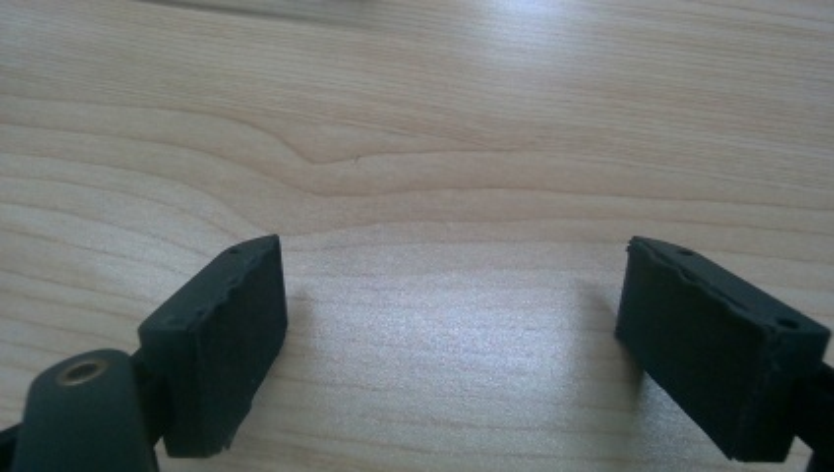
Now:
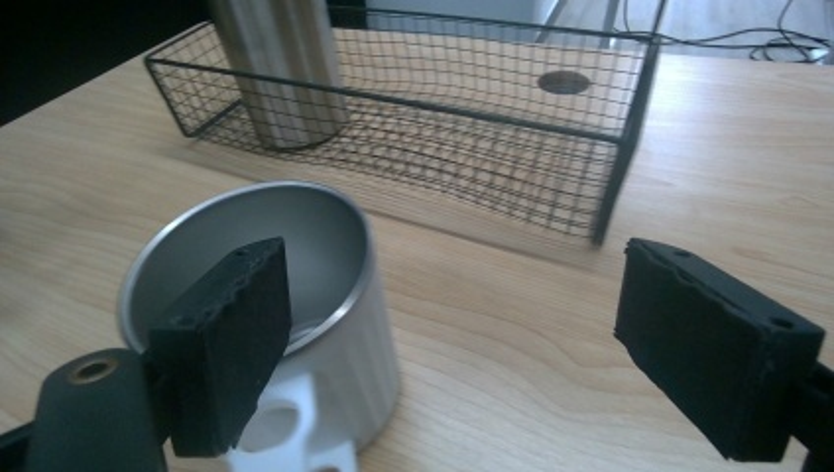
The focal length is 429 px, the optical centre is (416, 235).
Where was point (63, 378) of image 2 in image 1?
on the gripper
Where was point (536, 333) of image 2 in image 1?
[246, 125]
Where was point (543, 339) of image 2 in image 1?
[258, 132]
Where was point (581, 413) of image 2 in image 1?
[302, 236]
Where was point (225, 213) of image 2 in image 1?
out of view
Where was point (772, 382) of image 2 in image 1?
on the gripper
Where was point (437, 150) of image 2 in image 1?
out of view
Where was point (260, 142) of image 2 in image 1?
out of view
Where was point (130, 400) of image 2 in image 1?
on the gripper
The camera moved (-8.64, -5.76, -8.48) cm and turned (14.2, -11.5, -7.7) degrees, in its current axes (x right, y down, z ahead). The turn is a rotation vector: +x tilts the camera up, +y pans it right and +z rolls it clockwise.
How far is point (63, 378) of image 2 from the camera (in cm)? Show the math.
Match in image 1: it moves with the camera, so can't triangulate
Estimated depth ~ 5.6 cm
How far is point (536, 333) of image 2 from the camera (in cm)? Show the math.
Match in image 1: (246, 125)
Lens distortion: small
Without the rotation = (246, 125) rotated by (-14.2, 11.5, 7.7) degrees = (351, 222)
Shift in x = 351 - 536 = -185 px
Pixels from centre = 351 - 416 = -65 px
Depth = (focal length * move right - pixels from centre * move ahead) / shift = (429 * (-8.64) - (-65) * (-8.48)) / (-185) = (-3706.56 - 551.2) / (-185) = -4257.76 / (-185) = 23.0 cm
